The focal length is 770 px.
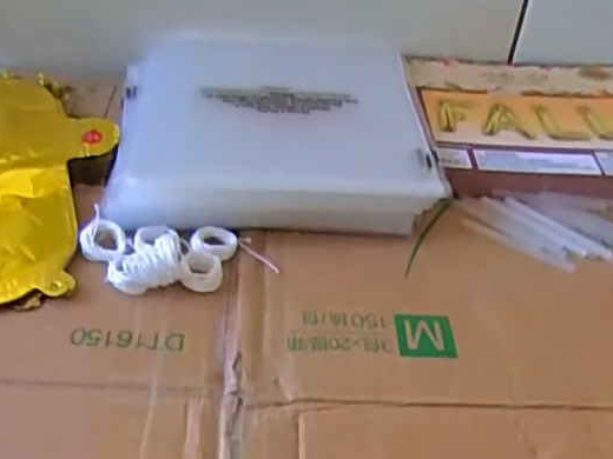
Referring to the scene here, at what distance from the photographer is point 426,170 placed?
0.54m

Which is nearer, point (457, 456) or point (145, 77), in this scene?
point (457, 456)

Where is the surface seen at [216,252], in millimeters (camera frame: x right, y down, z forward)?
(-58, 15, 495)

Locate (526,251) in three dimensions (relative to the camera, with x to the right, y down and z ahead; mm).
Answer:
(147, 15, 518)

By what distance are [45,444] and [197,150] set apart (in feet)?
0.77

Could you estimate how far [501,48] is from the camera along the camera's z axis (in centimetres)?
69.8

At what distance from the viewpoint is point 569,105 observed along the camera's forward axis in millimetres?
642

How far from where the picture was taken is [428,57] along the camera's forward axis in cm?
69.3

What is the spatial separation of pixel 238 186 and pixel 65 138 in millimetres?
141

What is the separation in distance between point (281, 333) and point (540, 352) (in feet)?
0.50

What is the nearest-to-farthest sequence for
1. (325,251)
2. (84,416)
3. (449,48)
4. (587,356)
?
(84,416) → (587,356) → (325,251) → (449,48)

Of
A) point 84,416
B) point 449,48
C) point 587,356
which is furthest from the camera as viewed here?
point 449,48

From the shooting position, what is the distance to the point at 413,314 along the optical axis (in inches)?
18.45

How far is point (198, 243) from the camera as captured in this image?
49.8 cm

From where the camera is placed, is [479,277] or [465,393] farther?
[479,277]

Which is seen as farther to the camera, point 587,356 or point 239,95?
point 239,95

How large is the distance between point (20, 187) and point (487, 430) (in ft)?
1.11

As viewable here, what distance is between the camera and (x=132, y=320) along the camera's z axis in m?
0.45

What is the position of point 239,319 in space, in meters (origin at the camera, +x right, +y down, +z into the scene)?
(-0.040, 0.054, 0.459)

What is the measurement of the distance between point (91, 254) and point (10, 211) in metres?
0.07

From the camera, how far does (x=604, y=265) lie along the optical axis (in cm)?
51.5

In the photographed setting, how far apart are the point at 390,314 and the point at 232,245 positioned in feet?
0.37

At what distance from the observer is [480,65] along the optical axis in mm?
694
